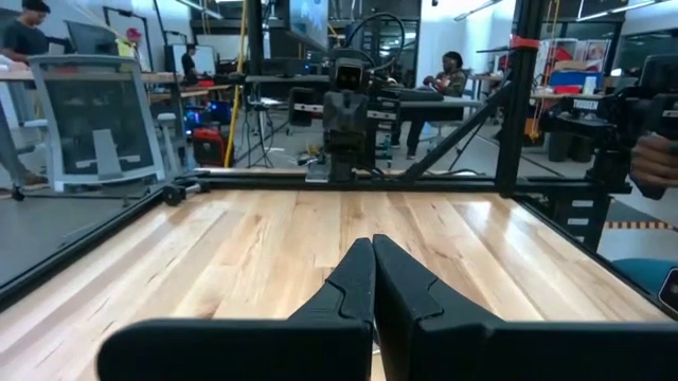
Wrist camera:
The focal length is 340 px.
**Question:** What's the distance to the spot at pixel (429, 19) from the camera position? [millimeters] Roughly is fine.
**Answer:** 4548

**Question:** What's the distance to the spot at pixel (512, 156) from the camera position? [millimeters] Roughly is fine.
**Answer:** 741

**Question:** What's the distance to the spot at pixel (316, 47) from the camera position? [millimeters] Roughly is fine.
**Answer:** 1270

